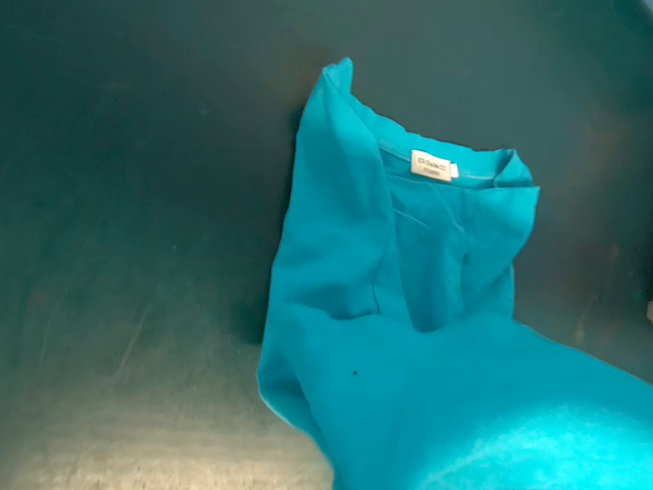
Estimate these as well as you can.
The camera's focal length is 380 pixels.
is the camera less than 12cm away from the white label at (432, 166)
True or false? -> False.
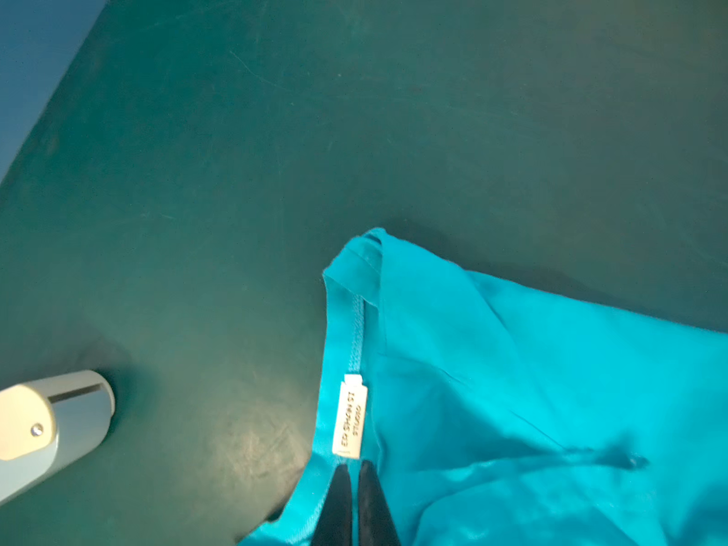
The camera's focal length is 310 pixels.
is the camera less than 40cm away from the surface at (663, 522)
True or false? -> True.
